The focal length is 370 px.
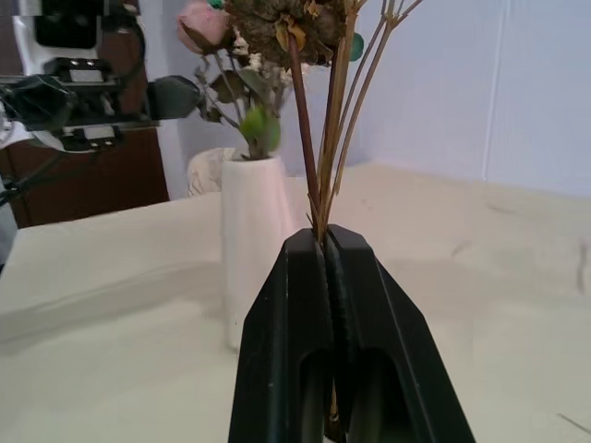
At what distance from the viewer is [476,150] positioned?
68.3 cm

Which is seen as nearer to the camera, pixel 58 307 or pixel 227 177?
pixel 227 177

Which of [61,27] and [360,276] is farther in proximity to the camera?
[61,27]

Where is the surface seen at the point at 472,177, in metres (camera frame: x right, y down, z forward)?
(0.354, -0.086, 0.703)

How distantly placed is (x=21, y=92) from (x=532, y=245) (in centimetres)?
50.0

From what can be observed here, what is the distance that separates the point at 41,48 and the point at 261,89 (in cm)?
14.9

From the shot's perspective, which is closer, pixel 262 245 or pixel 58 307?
pixel 262 245

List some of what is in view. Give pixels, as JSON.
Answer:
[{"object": "stems", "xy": [319, 175]}]

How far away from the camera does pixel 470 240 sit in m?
0.448

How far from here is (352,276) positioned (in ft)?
0.230

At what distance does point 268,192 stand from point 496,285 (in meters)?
0.255

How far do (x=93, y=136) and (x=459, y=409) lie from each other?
0.268 meters

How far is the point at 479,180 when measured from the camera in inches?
27.30

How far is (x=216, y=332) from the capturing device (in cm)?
30.5

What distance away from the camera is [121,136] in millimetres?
266

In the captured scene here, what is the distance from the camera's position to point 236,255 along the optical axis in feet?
0.829

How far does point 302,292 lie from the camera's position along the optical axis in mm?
68

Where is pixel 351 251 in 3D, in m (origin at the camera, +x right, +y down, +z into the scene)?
(0.013, 0.006, 0.077)
